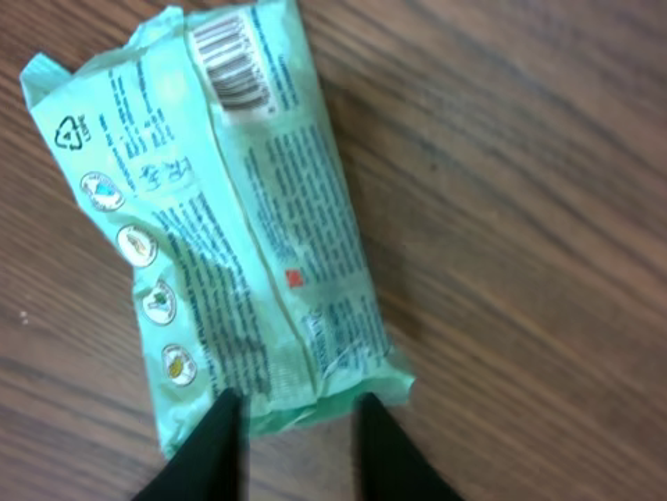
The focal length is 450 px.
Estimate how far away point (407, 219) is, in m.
0.142
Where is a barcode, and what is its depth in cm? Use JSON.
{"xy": [223, 39], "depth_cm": 11.6}
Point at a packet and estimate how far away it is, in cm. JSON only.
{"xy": [185, 130], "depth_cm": 11.7}
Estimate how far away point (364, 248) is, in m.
0.146
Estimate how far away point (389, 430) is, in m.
0.074
